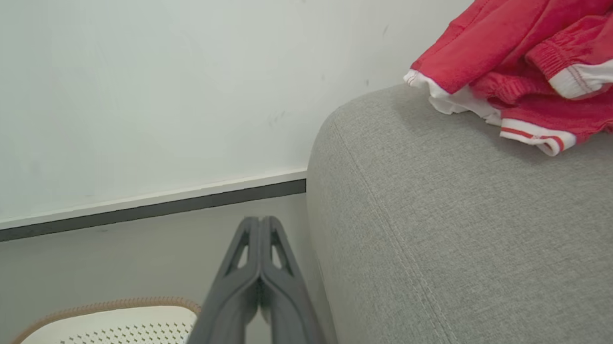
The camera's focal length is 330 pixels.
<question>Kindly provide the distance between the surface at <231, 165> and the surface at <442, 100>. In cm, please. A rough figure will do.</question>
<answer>roughly 52 cm</answer>
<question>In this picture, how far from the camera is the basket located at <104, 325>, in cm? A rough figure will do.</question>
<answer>roughly 44 cm</answer>
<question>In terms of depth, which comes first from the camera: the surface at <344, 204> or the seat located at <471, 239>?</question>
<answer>the seat located at <471, 239></answer>
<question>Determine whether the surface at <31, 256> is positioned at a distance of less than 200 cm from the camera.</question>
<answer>yes</answer>
